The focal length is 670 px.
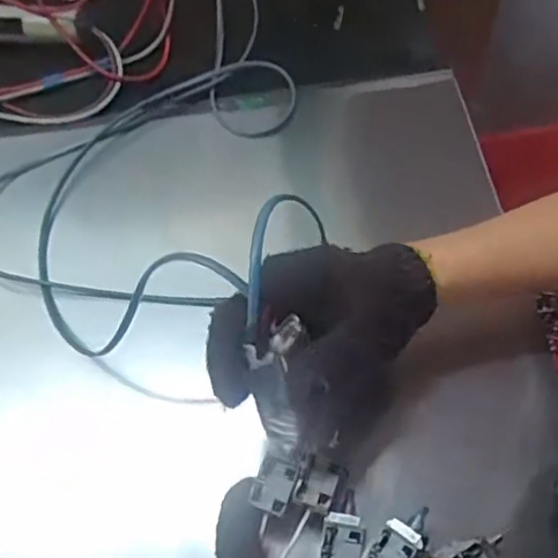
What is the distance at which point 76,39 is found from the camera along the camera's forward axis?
62.0 centimetres

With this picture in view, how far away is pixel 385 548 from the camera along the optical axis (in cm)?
37.9

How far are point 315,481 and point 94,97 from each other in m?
0.406

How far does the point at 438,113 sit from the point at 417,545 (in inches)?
16.82

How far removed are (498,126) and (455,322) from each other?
1.224 m

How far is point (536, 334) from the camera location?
50.5 cm

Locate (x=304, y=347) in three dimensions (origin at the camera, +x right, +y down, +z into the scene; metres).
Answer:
(0.013, 0.034, 0.330)

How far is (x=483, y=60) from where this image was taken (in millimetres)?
1412

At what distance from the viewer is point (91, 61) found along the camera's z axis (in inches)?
24.40

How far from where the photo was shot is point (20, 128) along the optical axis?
608 mm

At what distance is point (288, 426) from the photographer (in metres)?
0.352

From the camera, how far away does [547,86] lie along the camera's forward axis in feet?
5.189

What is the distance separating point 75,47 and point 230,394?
41.6 cm

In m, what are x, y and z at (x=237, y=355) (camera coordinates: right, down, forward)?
(-0.020, 0.038, 0.337)

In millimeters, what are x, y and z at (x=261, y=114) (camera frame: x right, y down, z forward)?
(-14, -148, 610)

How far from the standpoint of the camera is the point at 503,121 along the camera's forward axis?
1590mm
